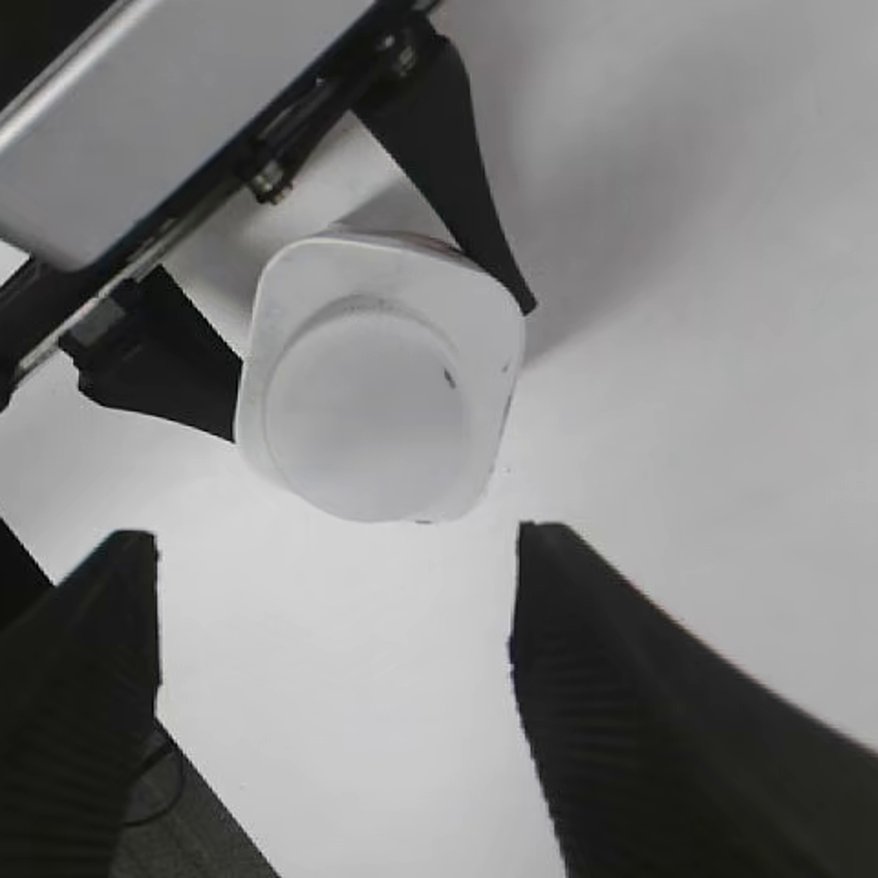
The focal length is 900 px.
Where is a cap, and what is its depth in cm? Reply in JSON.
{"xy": [361, 385], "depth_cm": 16.9}
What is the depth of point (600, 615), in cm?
9.3
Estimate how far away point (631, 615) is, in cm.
9.3
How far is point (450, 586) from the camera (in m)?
0.294
